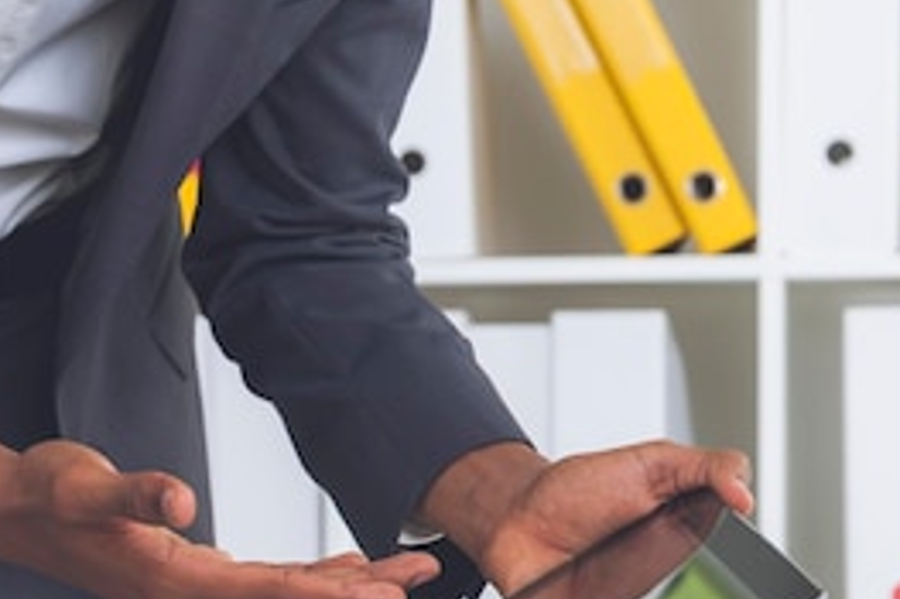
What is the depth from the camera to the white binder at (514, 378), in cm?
260.0
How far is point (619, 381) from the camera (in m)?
2.576
